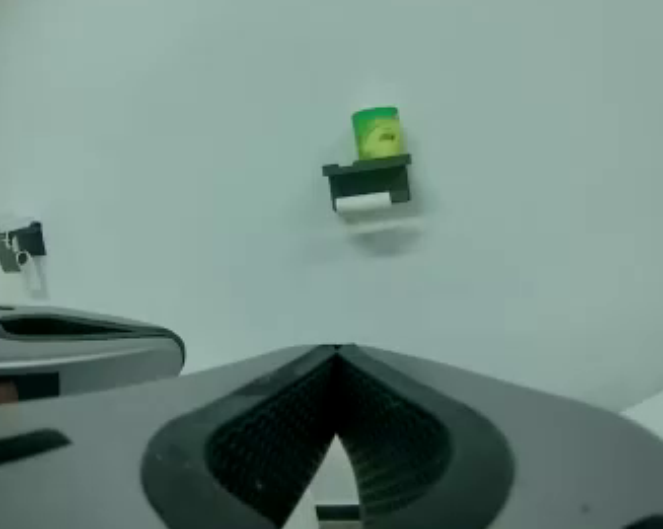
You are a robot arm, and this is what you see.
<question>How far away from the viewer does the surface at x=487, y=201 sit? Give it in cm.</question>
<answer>62.4 cm.</answer>
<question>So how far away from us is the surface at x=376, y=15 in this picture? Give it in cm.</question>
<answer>51.8 cm.</answer>
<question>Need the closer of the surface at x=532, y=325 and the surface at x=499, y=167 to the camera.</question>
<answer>The surface at x=499, y=167.</answer>
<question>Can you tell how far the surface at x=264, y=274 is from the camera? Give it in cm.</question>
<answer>73.7 cm.</answer>
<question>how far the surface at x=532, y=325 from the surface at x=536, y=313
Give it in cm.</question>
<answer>3.4 cm.</answer>
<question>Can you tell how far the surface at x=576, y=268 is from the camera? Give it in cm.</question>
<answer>64.7 cm.</answer>
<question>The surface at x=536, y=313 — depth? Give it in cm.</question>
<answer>69.5 cm.</answer>
